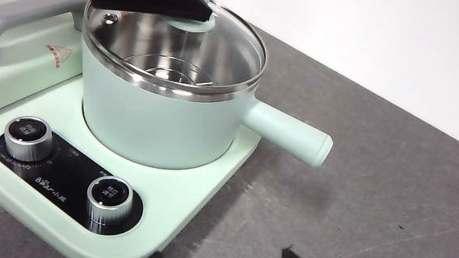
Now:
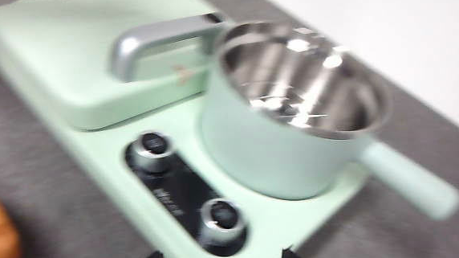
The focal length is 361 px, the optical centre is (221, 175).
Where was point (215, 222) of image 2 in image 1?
[103, 202]
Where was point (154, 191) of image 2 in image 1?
[32, 181]
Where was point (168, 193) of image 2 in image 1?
[48, 181]
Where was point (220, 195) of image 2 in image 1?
[110, 174]
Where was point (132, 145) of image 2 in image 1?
[4, 136]
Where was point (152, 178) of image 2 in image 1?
[29, 168]
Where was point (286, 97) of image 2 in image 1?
[171, 68]
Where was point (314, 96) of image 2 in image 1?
[198, 62]
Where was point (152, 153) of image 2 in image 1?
[27, 140]
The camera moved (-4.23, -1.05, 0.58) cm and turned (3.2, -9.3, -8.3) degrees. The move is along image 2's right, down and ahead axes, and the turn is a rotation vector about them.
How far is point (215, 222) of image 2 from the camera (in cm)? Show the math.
In image 1: (103, 202)
Lens distortion: small
Without the rotation = (103, 202) rotated by (-3.2, 9.3, 8.3) degrees = (161, 208)
Shift in x = 161 - 215 = -54 px
Pixels from centre = 161 - 221 = -60 px
Depth = (focal length * move right - pixels from centre * move ahead) / shift = (361 * (-4.23) - (-60) * 0.58) / (-54) = (-1527.03 - (-34.8)) / (-54) = -1492.23 / (-54) = 27.6 cm
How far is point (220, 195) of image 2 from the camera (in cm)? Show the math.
In image 1: (110, 174)
Lens distortion: small
Without the rotation = (110, 174) rotated by (-3.2, 9.3, 8.3) degrees = (171, 183)
Shift in x = 171 - 220 = -49 px
Pixels from centre = 171 - 221 = -50 px
Depth = (focal length * move right - pixels from centre * move ahead) / shift = (361 * (-4.23) - (-50) * 0.58) / (-49) = (-1527.03 - (-29)) / (-49) = -1498.03 / (-49) = 30.6 cm
